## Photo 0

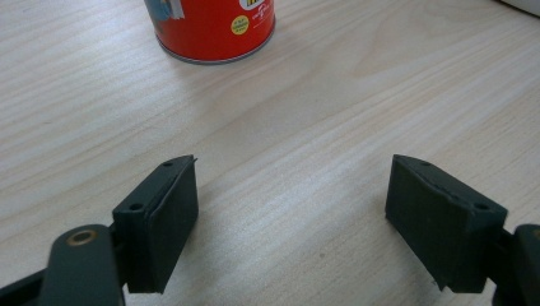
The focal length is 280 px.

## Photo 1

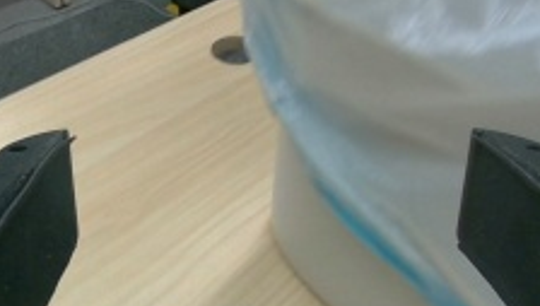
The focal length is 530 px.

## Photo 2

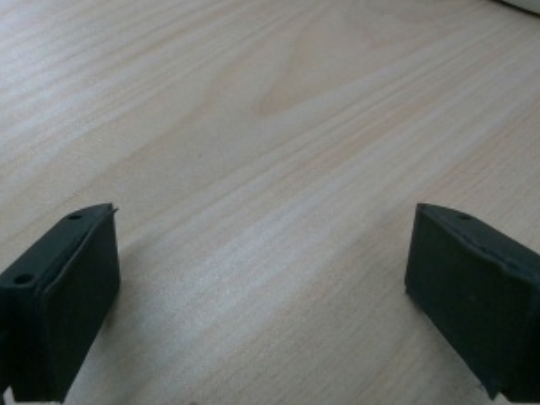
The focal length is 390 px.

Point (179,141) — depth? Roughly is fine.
13 cm
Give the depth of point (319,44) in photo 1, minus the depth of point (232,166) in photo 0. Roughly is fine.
7 cm
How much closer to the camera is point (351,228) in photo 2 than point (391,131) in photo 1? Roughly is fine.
8 cm
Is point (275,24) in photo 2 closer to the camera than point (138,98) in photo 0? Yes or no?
no
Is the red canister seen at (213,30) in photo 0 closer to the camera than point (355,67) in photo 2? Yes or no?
yes
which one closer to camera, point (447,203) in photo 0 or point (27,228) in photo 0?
point (447,203) in photo 0
